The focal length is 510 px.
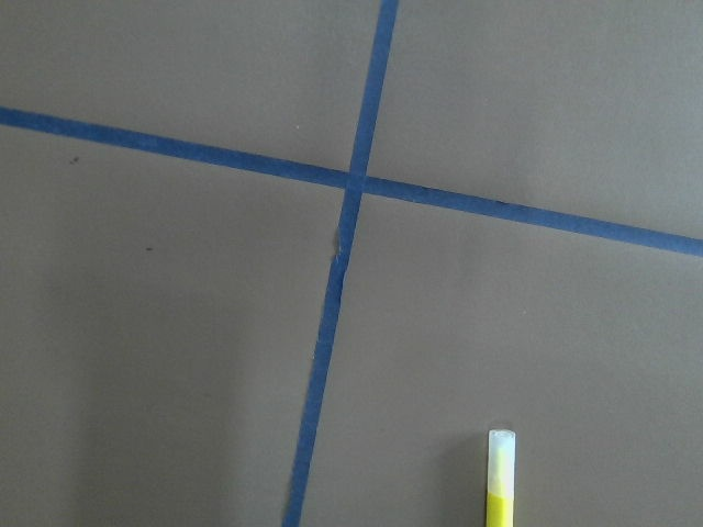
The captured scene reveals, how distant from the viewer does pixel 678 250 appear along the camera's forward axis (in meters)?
0.31

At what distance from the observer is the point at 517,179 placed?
30.2 centimetres

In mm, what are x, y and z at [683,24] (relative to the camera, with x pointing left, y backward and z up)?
(-200, -305, 143)

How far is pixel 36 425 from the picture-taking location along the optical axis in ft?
0.95

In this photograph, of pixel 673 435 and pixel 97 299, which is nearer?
pixel 97 299

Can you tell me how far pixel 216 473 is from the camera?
298mm

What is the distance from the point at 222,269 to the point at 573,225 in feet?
0.69

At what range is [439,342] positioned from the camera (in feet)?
0.99

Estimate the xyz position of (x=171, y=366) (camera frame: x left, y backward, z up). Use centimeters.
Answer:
(10.5, -29.4, -6.0)

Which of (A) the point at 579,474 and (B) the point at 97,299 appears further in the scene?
(A) the point at 579,474

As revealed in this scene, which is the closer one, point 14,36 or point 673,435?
point 14,36

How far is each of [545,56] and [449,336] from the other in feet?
0.58

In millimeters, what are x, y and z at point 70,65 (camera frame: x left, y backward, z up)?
(158, -284, 110)

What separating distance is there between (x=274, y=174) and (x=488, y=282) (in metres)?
0.14

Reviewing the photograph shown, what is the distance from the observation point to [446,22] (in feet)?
0.97

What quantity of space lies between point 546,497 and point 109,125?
0.34 metres

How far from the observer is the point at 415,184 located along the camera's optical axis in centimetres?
29.9

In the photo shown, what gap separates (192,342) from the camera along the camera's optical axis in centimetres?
29.4

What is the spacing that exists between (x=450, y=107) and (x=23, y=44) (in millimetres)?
244

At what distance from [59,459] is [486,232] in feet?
0.92

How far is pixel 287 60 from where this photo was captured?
0.955 ft
